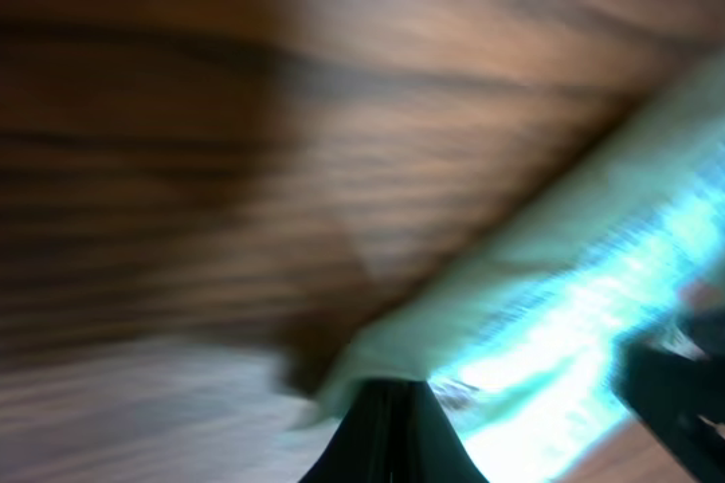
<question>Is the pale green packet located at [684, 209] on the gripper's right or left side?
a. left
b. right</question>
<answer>b</answer>
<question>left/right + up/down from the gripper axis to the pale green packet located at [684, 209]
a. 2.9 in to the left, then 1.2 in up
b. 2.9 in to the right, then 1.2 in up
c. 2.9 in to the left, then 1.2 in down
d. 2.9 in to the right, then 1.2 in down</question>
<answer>b</answer>
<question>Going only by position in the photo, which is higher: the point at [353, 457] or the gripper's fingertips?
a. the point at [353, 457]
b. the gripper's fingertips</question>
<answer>b</answer>
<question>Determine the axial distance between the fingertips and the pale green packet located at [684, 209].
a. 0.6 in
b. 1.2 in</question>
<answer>b</answer>
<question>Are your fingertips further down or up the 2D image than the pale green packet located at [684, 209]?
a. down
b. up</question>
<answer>a</answer>
